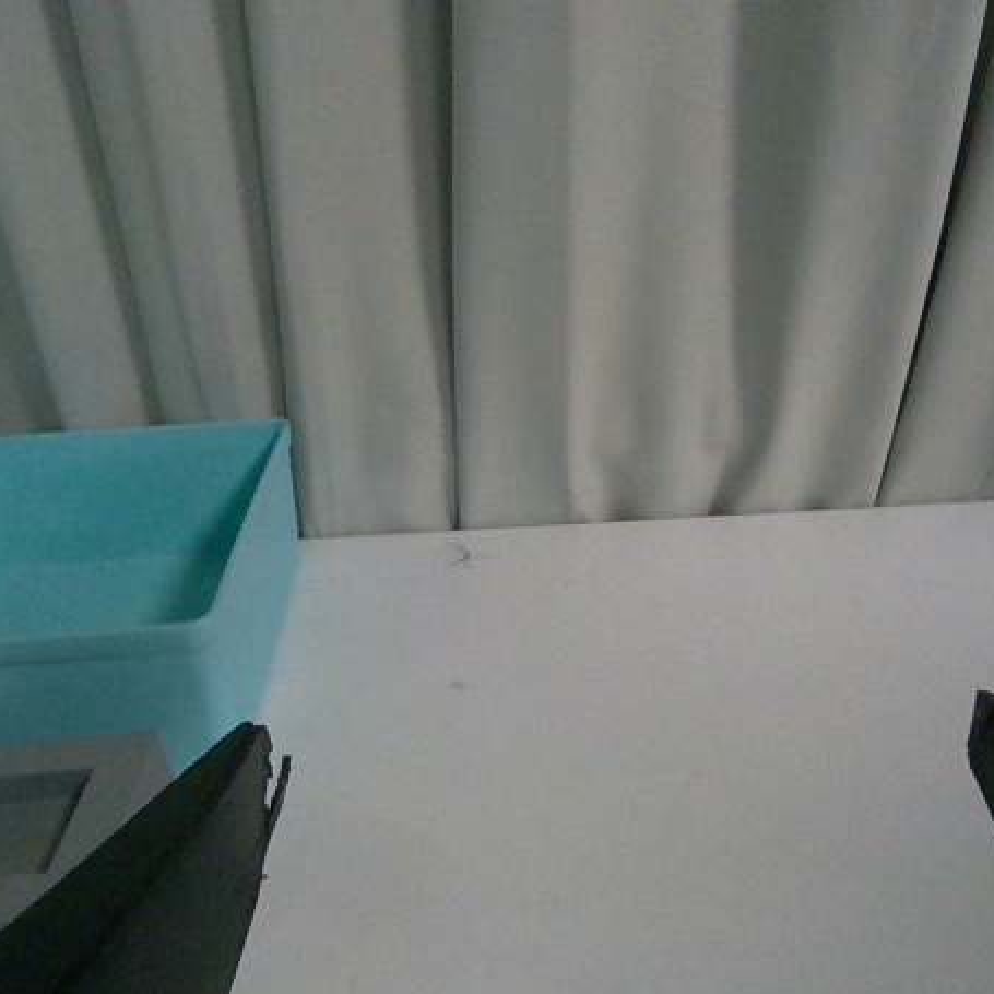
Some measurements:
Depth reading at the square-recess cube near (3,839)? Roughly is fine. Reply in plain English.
Close to 0.34 meters.
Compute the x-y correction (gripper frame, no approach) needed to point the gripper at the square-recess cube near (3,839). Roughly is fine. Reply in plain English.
Move 0.21 meters left and 0.21 meters down.
